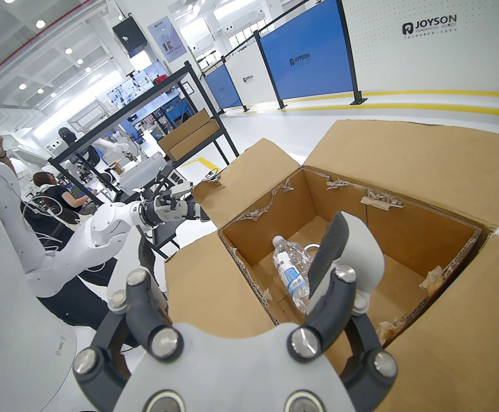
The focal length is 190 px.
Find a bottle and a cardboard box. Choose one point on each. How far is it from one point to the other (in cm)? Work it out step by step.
Bottle: pixel (291, 259), depth: about 37.5 cm
Cardboard box: pixel (207, 130), depth: about 96.8 cm
Gap in the image plane: about 57.1 cm
Depth gap = 96.8 - 37.5 = 59.3 cm
Straight-line distance = sqrt(gap in the image plane^2 + depth gap^2) = sqrt(57.1^2 + 59.3^2) = 82.3 cm
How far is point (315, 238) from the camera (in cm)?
45.0
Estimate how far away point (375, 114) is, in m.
1.731
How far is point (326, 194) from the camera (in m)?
0.397
